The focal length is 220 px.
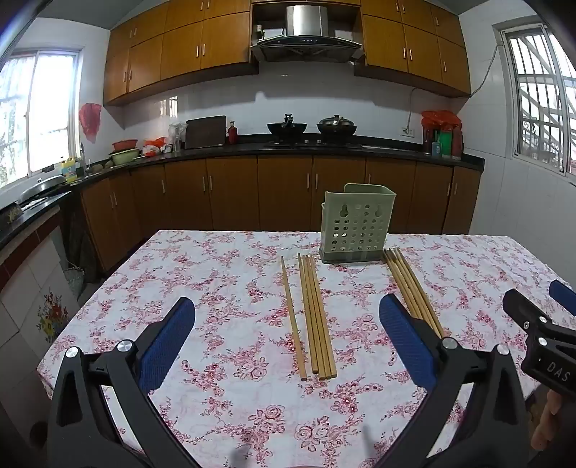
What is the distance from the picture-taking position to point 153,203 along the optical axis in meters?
1.604

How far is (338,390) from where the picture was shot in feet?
0.627

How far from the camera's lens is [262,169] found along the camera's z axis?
1.470 m

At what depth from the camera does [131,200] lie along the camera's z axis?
5.077 ft

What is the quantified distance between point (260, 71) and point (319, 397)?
2209 millimetres

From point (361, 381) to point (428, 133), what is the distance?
2207mm

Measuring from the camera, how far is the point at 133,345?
6.2cm

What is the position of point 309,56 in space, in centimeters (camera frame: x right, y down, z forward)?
(19.1, -151.2, 144.5)

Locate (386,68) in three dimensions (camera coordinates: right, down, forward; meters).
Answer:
(0.782, -1.303, 1.260)

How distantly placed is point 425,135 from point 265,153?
5.085ft

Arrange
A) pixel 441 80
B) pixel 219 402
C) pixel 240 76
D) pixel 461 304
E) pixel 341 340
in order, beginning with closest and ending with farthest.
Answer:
pixel 219 402 → pixel 341 340 → pixel 461 304 → pixel 441 80 → pixel 240 76

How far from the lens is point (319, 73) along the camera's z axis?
1.612m

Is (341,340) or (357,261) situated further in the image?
(357,261)

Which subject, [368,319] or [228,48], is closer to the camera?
[368,319]

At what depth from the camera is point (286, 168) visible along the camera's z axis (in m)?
1.463

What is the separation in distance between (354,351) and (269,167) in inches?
54.25

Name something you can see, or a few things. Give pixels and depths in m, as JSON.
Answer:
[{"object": "pale green perforated utensil holder", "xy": [355, 224], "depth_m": 0.387}, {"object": "floral table", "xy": [230, 403], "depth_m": 0.175}, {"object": "single wooden chopstick", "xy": [292, 319], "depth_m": 0.293}, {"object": "black kitchen counter", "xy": [288, 148], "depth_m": 1.437}]

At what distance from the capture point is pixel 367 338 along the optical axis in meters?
0.255
